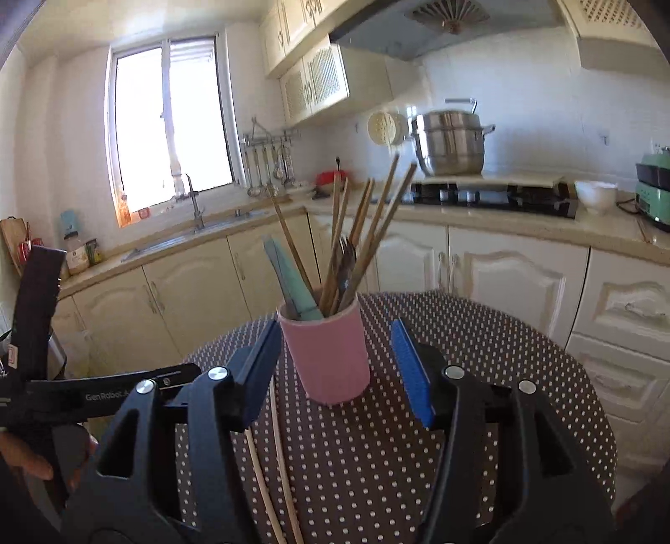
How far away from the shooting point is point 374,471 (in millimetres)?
161

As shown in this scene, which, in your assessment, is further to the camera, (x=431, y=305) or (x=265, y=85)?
(x=265, y=85)

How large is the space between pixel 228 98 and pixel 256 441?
197.5 cm

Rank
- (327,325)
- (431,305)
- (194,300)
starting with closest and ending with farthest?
(327,325) → (431,305) → (194,300)

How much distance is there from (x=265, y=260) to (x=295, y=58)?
4.350 ft

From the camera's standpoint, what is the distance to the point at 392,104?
1.305 metres

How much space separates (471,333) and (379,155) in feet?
4.788

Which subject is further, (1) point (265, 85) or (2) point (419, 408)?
(1) point (265, 85)

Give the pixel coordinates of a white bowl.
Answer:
(594,196)

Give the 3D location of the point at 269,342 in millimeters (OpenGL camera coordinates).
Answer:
(-27, -33, -97)

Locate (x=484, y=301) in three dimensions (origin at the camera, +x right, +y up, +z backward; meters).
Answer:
(0.413, -0.120, -0.634)

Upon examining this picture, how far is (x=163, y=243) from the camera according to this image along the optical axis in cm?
110.2

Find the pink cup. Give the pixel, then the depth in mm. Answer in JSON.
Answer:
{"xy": [327, 356], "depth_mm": 228}

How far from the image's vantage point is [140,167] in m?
1.281

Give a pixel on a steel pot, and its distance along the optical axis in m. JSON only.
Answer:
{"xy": [450, 142], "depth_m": 0.780}

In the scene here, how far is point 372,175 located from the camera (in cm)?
166.7

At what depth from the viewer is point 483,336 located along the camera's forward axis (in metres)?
0.293

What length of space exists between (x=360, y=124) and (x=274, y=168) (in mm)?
678

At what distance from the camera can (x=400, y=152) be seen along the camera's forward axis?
140.7 cm

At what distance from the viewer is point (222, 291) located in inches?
44.52

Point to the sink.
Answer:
[183,234]
